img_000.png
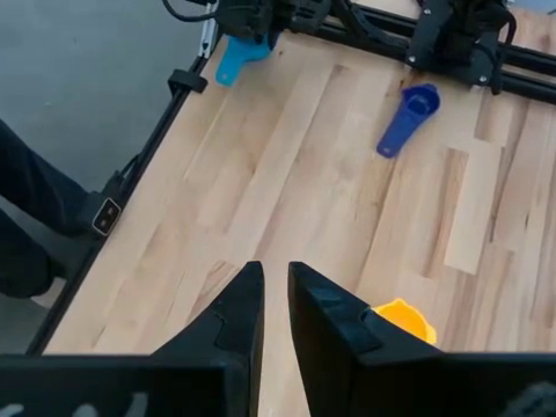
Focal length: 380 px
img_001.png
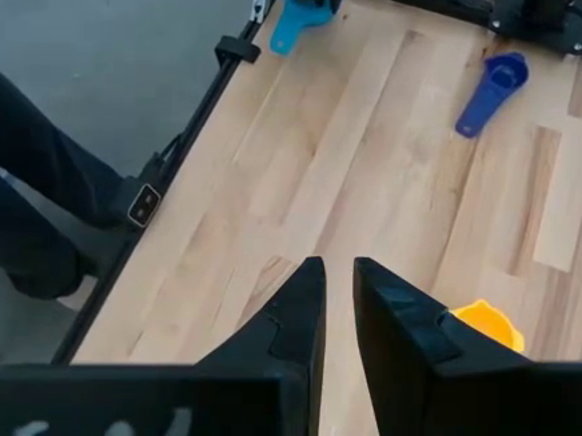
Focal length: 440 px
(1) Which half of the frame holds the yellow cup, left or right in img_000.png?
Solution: right
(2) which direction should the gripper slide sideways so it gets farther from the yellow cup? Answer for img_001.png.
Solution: left
